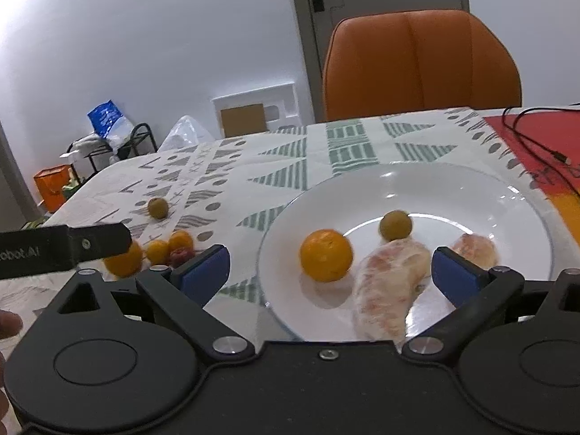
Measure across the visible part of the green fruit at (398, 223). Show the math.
Actual size ≈ 2.6 cm
Edge pixels: (379, 228), (412, 221)
Size in pixels = sqrt((412 - 379)^2 + (228 - 221)^2) = 34 px
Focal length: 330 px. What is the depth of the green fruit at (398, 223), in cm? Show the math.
Distance from the camera = focal length * actual size / size in pixels = 330 * 2.6 / 34 = 25.2 cm
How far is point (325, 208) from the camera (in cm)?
28.4
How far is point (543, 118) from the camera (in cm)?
44.9
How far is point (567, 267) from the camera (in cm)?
18.7
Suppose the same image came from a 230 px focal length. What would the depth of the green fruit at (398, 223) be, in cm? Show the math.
Distance from the camera = focal length * actual size / size in pixels = 230 * 2.6 / 34 = 17.6 cm
